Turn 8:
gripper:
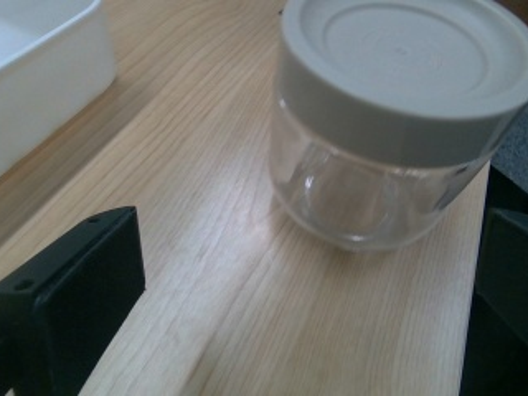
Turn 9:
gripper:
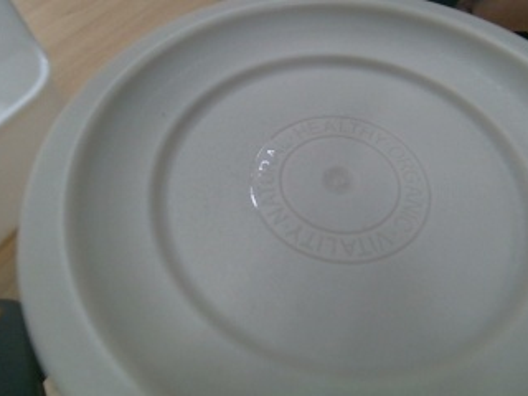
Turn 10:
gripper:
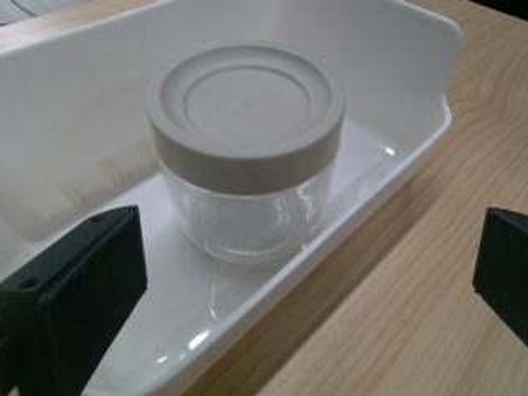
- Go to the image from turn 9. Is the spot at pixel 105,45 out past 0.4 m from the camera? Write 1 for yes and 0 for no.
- 0
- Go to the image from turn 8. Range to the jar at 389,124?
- 0.089 m
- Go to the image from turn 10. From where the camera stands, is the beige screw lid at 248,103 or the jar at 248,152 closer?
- The jar
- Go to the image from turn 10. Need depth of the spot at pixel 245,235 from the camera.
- 0.159 m
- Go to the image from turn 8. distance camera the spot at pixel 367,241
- 0.147 m
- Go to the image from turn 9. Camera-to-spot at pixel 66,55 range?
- 0.242 m
